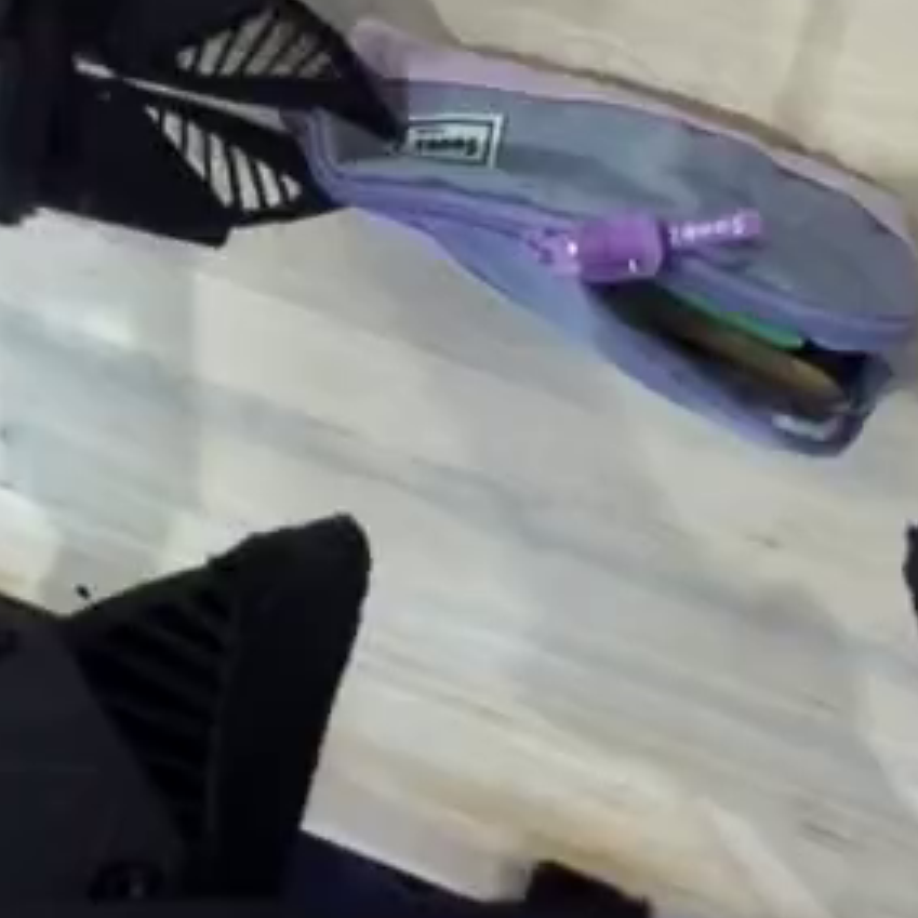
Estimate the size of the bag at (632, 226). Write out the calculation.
True span ≈ 17.2 cm
Opposite edges: (408, 121), (898, 352)
Span in the image = √((898 - 408)² + (352 - 121)²) = 542 px
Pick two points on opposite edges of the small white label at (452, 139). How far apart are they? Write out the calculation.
True span ≈ 3.2 cm
Opposite edges: (403, 139), (501, 139)
Span in the image = 501 - 403 = 98 px
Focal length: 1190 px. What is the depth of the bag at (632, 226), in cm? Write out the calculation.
Depth = focal length · true span / span in the image = 1190 · 17.2 / 542 = 37.8 cm
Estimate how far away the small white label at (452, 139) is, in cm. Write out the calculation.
Depth = focal length · true span / span in the image = 1190 · 3.2 / 98 = 38.9 cm
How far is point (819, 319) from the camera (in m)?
0.352
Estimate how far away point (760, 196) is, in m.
0.364
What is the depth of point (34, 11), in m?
0.316
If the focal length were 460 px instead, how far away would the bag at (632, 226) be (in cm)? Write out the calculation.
Depth = focal length · true span / span in the image = 460 · 17.2 / 542 = 14.6 cm
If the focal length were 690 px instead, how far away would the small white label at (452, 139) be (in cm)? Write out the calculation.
Depth = focal length · true span / span in the image = 690 · 3.2 / 98 = 22.5 cm
